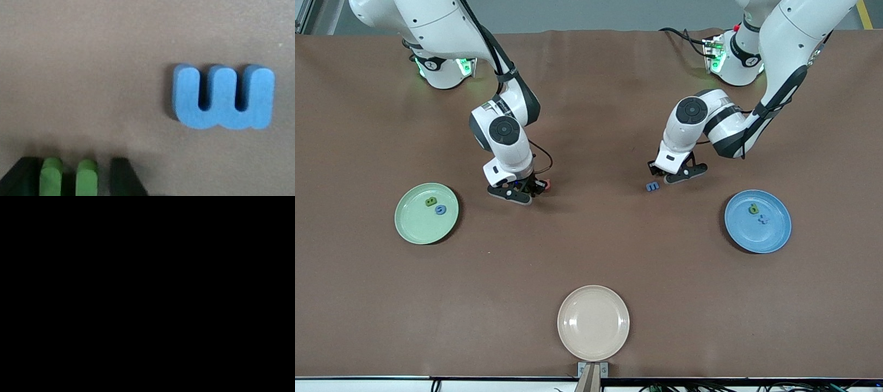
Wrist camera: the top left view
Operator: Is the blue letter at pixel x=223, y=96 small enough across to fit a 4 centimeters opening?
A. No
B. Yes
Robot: B. Yes
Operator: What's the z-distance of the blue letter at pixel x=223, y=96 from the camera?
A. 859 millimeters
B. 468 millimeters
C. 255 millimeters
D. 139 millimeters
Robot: D. 139 millimeters
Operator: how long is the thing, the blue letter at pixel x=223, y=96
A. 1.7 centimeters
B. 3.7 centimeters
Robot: B. 3.7 centimeters
